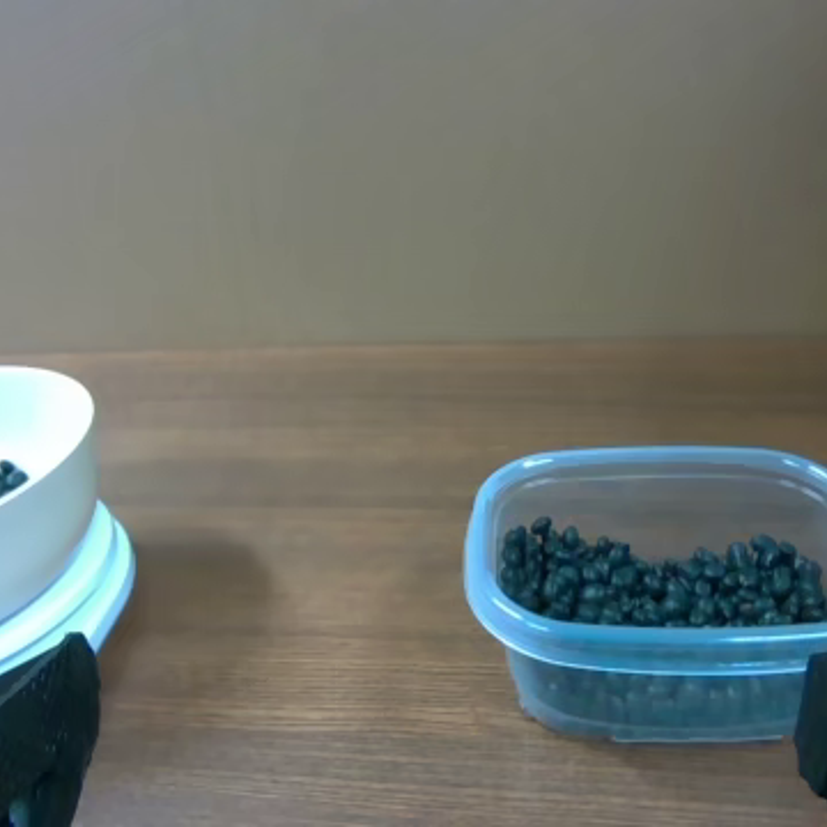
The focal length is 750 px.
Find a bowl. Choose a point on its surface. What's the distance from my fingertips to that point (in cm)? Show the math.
Where the fingertips would meet: pixel (459, 685), depth ≈ 9.5 cm
Bowl: pixel (614, 681), depth ≈ 26.7 cm
Ahead = object depth − fingertip depth = 26.7 − 9.5 = 17.2 cm
Right of the fingertips ≈ 5.5 cm
Down from the fingertips ≈ 6.2 cm
Straight-line distance = √(ahead² + right² + down²) = √(17.2² + 5.5² + 6.2²) = 19.1 cm
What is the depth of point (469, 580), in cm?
27.5
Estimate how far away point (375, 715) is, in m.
0.308
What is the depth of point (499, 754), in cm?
29.1
